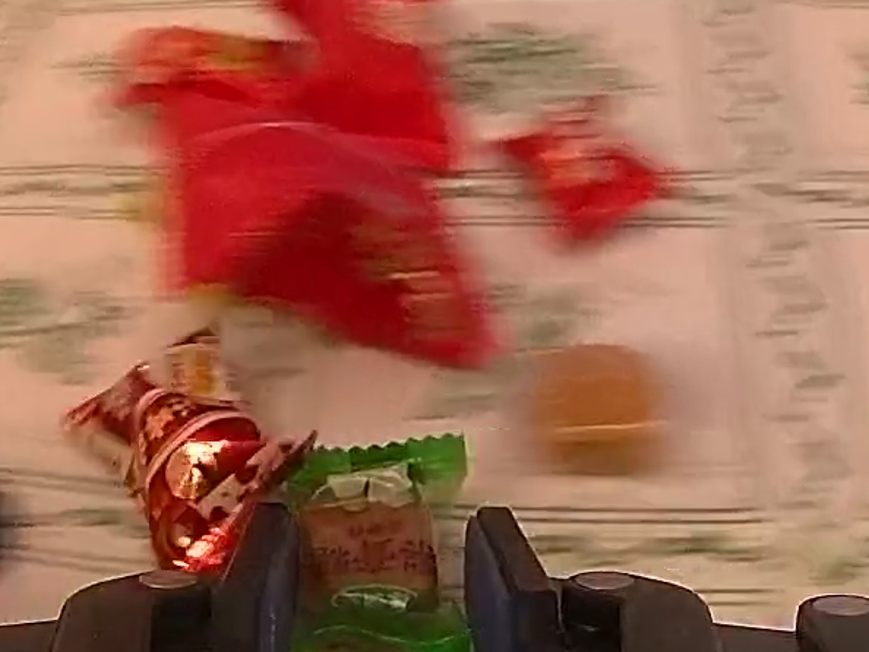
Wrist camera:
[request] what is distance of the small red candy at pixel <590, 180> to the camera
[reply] About 8.6 in
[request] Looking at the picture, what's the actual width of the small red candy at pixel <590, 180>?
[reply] About 1.1 in
